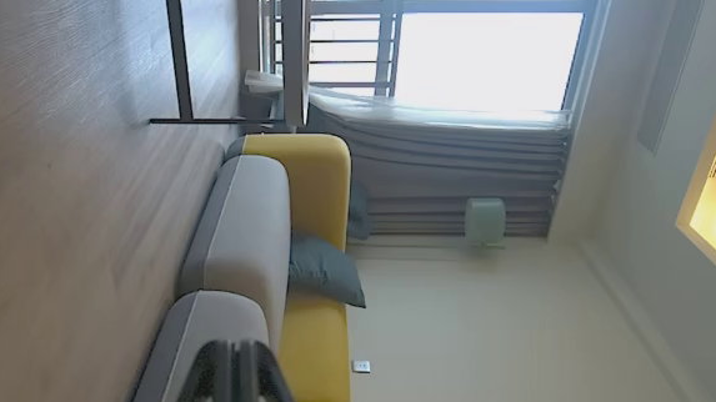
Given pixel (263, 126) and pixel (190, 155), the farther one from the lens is pixel (263, 126).
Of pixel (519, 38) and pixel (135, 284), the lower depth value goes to pixel (135, 284).
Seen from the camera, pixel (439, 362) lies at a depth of 3.17 m.
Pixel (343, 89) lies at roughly 4.31 m from the camera.
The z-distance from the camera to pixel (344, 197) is 3.27 m.
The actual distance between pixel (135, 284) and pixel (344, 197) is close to 1.78 m.
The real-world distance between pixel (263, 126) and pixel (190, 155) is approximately 1.24 m.
